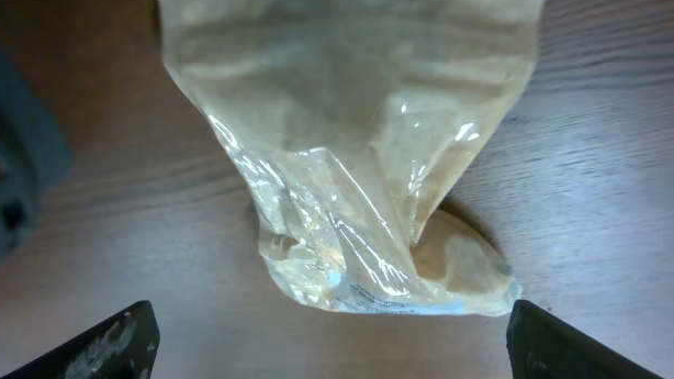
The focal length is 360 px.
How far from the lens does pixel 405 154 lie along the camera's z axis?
0.456ft

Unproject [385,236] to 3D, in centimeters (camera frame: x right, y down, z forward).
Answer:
(2.1, 2.1, 15.5)

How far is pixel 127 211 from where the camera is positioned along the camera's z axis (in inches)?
9.12

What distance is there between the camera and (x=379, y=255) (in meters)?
0.163

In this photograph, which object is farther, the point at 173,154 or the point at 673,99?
the point at 173,154

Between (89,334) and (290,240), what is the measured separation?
0.426 feet

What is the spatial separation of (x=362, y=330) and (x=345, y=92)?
20.4cm

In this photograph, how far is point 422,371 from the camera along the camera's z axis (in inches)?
11.72

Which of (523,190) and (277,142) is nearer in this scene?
(277,142)

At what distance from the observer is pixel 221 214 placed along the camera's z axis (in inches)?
8.82

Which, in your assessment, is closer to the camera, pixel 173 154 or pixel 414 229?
pixel 414 229

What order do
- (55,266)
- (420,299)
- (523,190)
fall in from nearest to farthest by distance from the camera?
(420,299)
(523,190)
(55,266)

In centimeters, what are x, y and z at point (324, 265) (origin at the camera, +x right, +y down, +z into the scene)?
(-0.7, 4.2, 20.0)

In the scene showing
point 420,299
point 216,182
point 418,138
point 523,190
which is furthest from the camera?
point 216,182

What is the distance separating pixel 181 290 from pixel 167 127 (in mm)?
140

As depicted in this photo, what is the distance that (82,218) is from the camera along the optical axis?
0.789 feet

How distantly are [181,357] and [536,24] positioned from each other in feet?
1.212

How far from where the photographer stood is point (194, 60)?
0.148 m

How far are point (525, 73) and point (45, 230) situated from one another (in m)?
0.315

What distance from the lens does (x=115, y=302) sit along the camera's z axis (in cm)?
29.3

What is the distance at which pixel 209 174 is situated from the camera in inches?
8.15

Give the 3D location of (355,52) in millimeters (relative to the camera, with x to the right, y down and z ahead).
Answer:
(7, -50, 130)

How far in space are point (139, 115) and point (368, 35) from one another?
133mm
